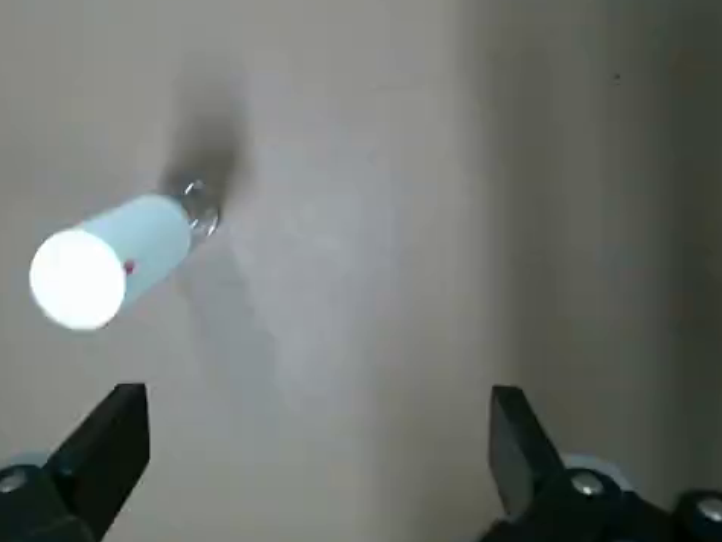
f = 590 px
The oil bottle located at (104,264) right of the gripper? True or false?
False.
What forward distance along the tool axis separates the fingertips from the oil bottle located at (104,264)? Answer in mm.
194
